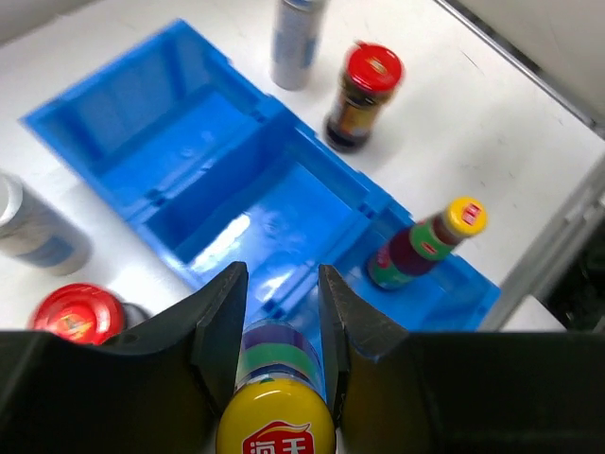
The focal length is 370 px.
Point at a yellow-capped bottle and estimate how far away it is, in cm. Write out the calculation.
Pixel: (410, 254)
Edges: (416, 224), (438, 262)
Apparent size = √((438 − 416)² + (262 − 224)²) = 44 px
Real size ≈ 4.0 cm
Distance = focal length × real size ÷ apparent size = 370 × 4.0 ÷ 44 = 33.6 cm
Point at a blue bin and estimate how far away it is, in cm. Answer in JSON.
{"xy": [211, 169], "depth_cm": 37.2}
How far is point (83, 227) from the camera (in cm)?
43.9
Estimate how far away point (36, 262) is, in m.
0.36
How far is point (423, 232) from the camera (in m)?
0.33
